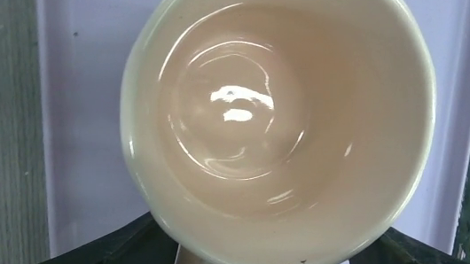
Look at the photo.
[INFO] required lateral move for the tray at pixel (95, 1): left
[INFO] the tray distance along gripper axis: 70 mm
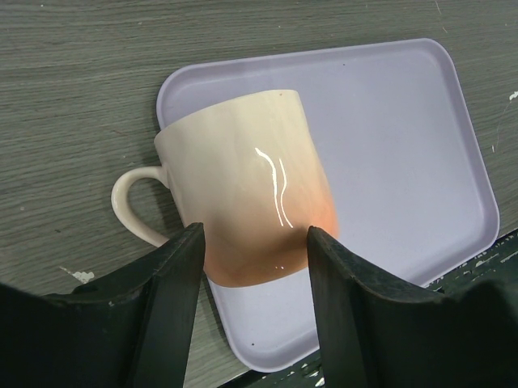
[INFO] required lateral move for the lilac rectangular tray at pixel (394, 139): right
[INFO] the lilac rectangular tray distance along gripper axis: 148 mm
